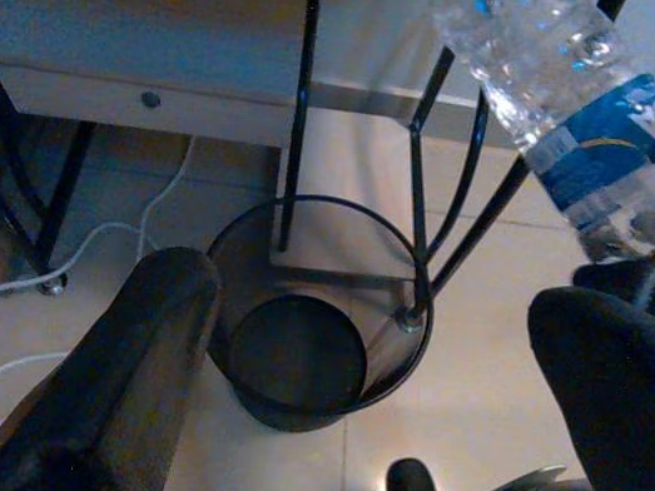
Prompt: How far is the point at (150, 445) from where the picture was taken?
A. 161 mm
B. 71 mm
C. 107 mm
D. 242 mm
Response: B

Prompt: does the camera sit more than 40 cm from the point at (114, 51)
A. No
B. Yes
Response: B

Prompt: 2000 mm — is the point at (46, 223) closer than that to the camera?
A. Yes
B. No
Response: A

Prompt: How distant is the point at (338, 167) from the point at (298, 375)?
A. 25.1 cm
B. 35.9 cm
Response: B

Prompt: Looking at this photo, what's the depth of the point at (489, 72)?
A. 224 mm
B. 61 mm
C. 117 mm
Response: A

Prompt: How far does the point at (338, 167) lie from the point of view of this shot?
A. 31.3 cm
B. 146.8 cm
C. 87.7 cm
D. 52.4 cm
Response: C

